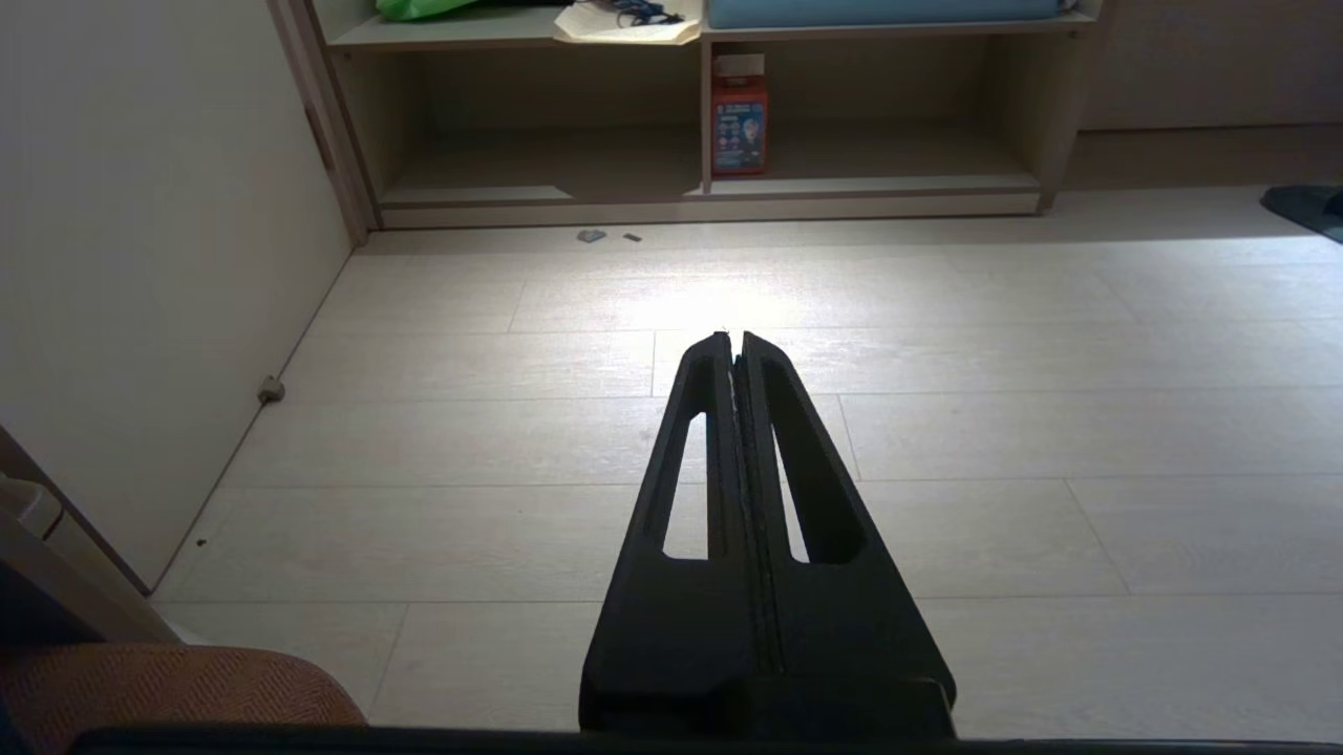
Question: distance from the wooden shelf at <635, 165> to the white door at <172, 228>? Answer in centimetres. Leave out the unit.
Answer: 102.3

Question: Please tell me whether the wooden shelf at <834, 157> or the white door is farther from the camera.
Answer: wooden shelf

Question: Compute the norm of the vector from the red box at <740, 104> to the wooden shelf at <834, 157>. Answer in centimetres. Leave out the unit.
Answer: 30.9

